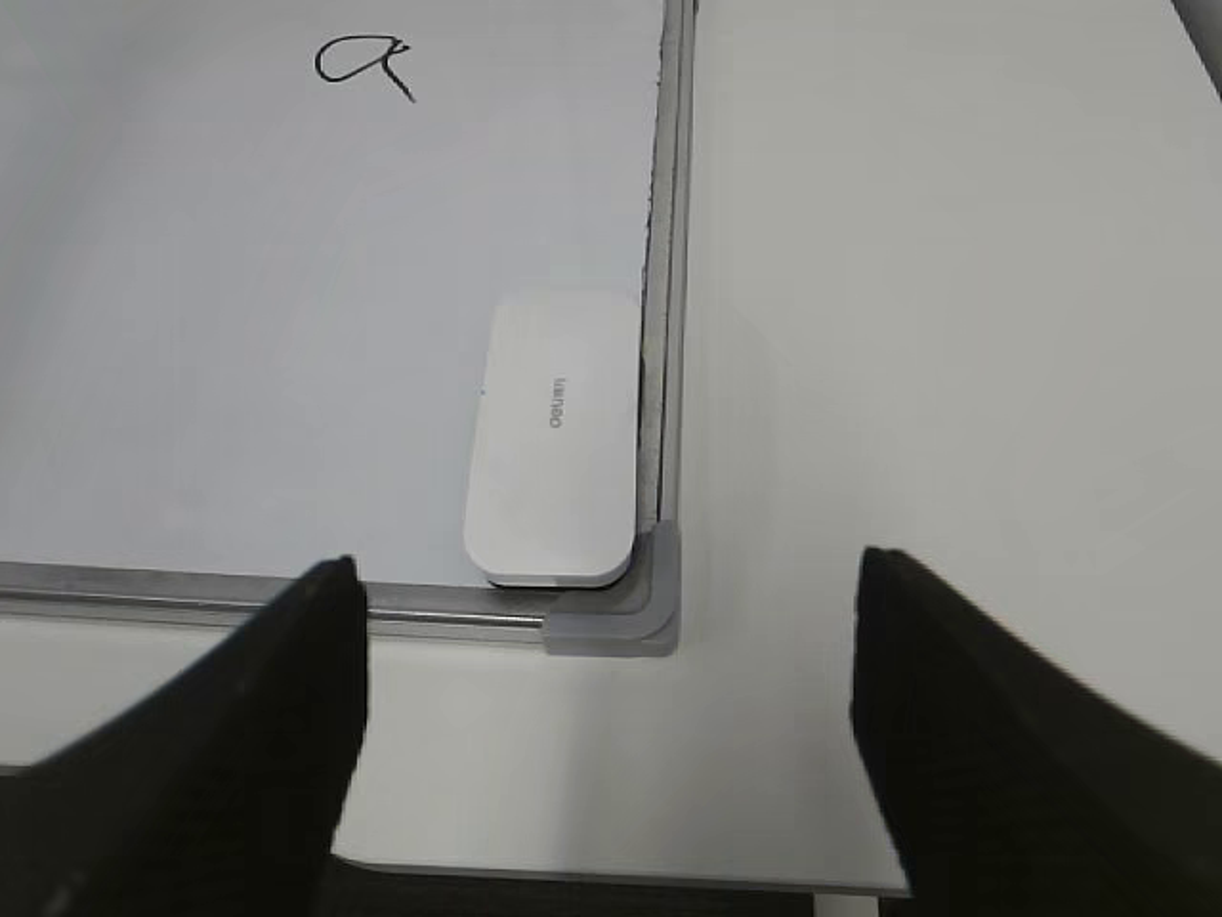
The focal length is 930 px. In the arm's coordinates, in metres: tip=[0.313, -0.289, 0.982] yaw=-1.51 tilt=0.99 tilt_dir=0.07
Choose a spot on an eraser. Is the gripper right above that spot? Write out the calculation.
Eraser: pixel (554, 438)
Where the gripper would land: (607, 856)
Offset right in the image: about -0.017 m
Offset up in the image: about 0.146 m
Image right, in the arm's axes = (cos(yaw), sin(yaw)) = (cos(-1.51), sin(-1.51)) = (0.061, -0.998)
Image up, in the arm's axes = (-sin(yaw), cos(yaw)) = (0.998, 0.061)
Move = offset right * image right + offset up * image up = -0.017 * (0.061, -0.998) + 0.146 * (0.998, 0.061) = (0.145, 0.026) m
Target = tip + move = (0.313, -0.289) + (0.145, 0.026) = (0.458, -0.263) m
Length of the move = sqrt(0.145^2 + 0.026^2) = 0.147 m
Lined up (within 0.02 m)? 0.147 >= 0.02, so no
